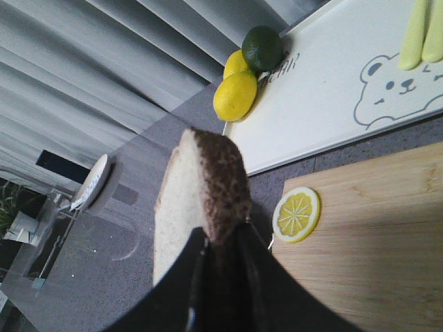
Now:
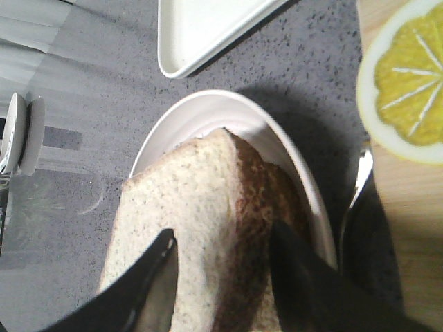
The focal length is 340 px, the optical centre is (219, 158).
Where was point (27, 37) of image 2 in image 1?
[130, 122]
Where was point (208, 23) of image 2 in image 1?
hidden
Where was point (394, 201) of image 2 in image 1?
[273, 253]
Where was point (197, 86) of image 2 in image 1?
hidden
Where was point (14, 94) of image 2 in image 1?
[105, 155]
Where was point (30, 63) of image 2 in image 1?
[124, 137]
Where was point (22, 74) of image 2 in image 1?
[115, 142]
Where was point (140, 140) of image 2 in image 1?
hidden
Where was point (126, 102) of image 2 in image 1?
hidden
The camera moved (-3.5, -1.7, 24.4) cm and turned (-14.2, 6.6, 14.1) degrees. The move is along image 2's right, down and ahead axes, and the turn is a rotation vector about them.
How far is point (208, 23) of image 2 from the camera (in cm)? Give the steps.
In image 1: hidden, so can't triangulate
Depth ≈ 25.7 cm
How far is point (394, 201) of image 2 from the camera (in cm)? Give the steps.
In image 1: (273, 253)
Lens distortion: small
Without the rotation = (273, 253) rotated by (14.2, -6.6, -14.1) degrees = (243, 156)
Disparity in x = 243 - 394 = -151 px
Pixels from centre = 243 - 219 = 24 px
Depth = (focal length × move right - pixels from centre × move ahead) / disparity = (340 × (-3.5) - 24 × 24.4) / (-151) = (-1190 - 585.6) / (-151) = -1775.6 / (-151) = 11.8 cm
